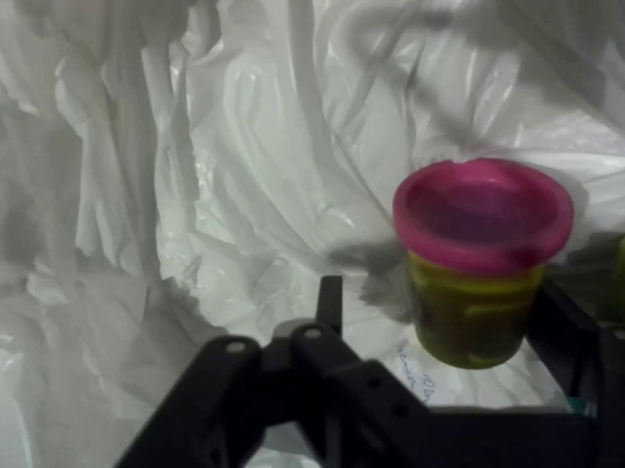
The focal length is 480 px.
Q: Which of these two is further from the camera: pixel (267, 262), the pink-lidded yellow tub at (476, 312)?
A: Farther: pixel (267, 262)
Q: Give me the depth of pixel (571, 55).
A: It's about 0.132 m away.
Q: Need to know how much deeper pixel (241, 205) is than pixel (220, 399).
A: Estimated 0.092 m.
